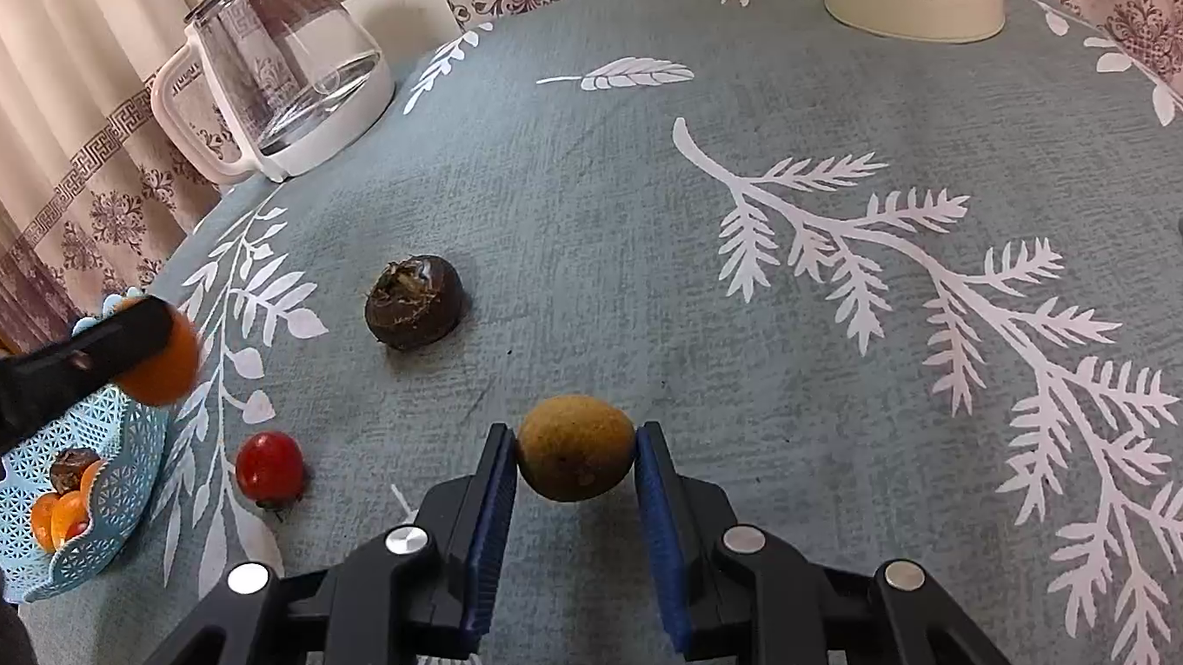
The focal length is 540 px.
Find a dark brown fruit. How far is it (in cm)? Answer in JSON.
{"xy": [417, 295], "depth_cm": 19.3}
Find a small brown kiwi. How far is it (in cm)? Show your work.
Location: (572, 441)
Endpoints: (517, 448), (634, 448)
Apparent size = 634 - 517 = 117 px
Real size ≈ 2.6 cm
Distance = focal length * real size / apparent size = 540 * 2.6 / 117 = 12.0 cm
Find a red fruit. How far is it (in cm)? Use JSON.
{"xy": [268, 460], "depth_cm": 16.5}
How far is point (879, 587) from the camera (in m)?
0.061
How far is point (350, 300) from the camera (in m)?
0.242
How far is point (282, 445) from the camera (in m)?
0.172
